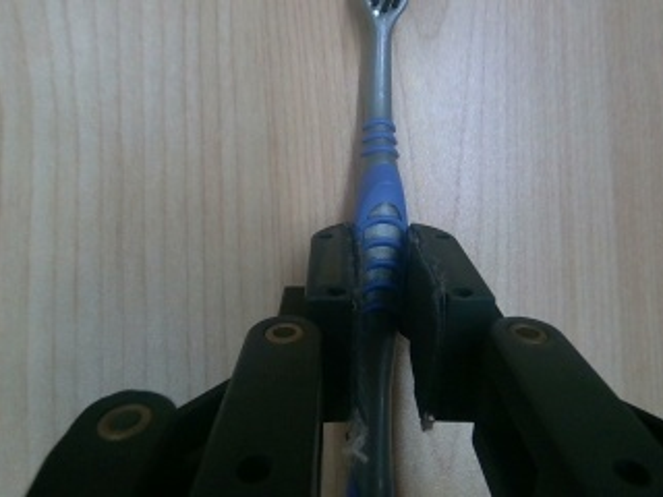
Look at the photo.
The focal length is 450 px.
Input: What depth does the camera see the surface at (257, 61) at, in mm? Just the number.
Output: 115
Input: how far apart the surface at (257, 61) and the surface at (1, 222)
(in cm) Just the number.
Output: 7.5
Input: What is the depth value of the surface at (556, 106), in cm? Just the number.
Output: 11.6
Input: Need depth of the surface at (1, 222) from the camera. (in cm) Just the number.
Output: 11.1
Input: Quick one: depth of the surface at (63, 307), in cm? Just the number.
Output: 11.0
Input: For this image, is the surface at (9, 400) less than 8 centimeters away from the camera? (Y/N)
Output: N.
